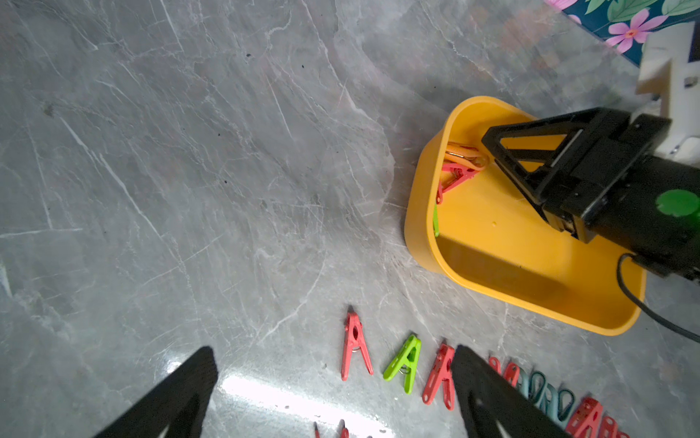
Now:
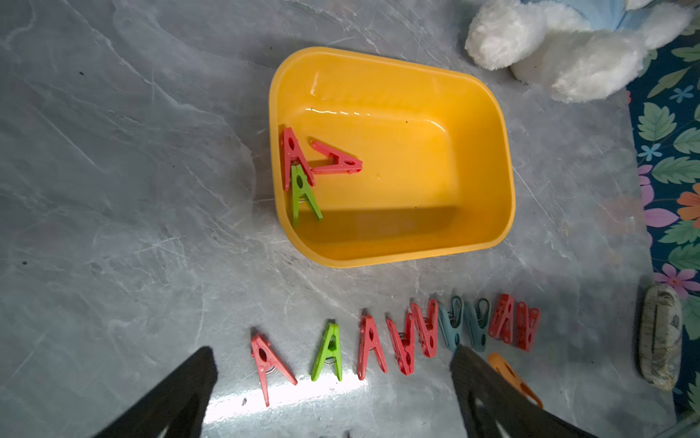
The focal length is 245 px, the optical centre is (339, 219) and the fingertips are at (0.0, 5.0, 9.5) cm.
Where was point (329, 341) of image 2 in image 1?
[409, 351]
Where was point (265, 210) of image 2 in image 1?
[391, 213]
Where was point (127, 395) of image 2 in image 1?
[248, 312]
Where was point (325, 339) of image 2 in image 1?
[406, 347]
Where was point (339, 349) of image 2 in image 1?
[415, 363]
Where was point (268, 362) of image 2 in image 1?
[357, 341]
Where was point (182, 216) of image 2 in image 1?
[330, 191]
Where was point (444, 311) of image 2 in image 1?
[525, 382]
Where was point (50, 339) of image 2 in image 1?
[220, 243]
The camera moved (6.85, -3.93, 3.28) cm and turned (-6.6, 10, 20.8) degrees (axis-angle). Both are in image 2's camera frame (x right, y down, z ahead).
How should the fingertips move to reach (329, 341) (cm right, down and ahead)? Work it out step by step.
Match in image 1: (409, 351)
Lens distortion: small
Corrected for the turn = (409, 351) rotated by (6.6, -10, -20.8) degrees = (396, 290)
Disparity in x = 396 − 329 = 67 px
Pixels from centre = 396 − 339 = 57 px
Depth = (focal length × move right − pixels from centre × move ahead) ÷ disparity = (245 × 6.85 − 57 × 3.28) ÷ 67 = (1678.25 − 186.96) ÷ 67 = 1491.29 ÷ 67 = 22.3 cm
Right of the camera ≈ -0.9 cm
Down from the camera ≈ 10.3 cm
Offset = (right, down, depth) − fingertips = (-0.9, 10.3, 22.3) − (0.0, 5.0, 9.5) = (-0.9, 5.3, 12.8) cm
Would closing now pinch that exact spot? no
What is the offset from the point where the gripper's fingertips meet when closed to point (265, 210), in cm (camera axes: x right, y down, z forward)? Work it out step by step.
Match in image 1: (391, 213)
Lens distortion: small
Corrected for the turn = (391, 213) rotated by (6.6, -10, -20.8) degrees = (338, 175)
Disparity in x = 338 − 265 = 73 px
Pixels from centre = 338 − 339 = -1 px
Depth = (focal length × move right − pixels from centre × move ahead) ÷ disparity = (245 × 6.85 − (-1) × 3.28) ÷ 73 = (1678.25 − (-3.28)) ÷ 73 = 1681.53 ÷ 73 = 23.0 cm
Right of the camera = (x − centre x) × depth ÷ focal length = (265 − 339) × 23.0 ÷ 245 = -6.9 cm
Down from the camera = (y − centre y) × depth ÷ focal length = (210 − 219) × 23.0 ÷ 245 = -0.8 cm
Offset = (right, down, depth) − fingertips = (-6.9, -0.8, 23.0) − (0.0, 5.0, 9.5) = (-6.9, -5.8, 13.5) cm
Would closing now pinch that exact spot? no
